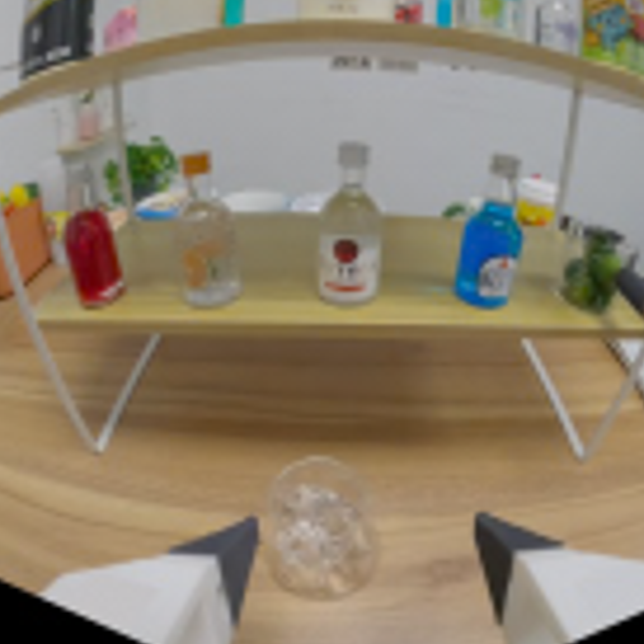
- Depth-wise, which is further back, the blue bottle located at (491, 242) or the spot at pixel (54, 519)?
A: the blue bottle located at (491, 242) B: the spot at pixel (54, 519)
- B
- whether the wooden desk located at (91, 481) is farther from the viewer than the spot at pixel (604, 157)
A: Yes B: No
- B
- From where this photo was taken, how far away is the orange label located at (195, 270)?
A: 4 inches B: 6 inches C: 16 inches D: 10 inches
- D
